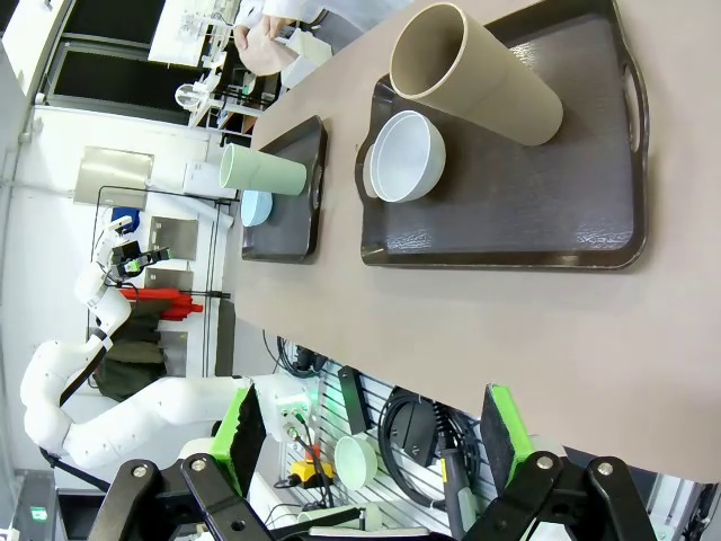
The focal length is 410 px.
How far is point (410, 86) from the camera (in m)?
0.314
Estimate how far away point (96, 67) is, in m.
3.111
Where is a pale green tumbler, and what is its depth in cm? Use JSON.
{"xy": [246, 169], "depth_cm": 70.8}
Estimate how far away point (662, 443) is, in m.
0.252
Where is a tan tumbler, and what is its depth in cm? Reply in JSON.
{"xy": [493, 85], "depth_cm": 27.8}
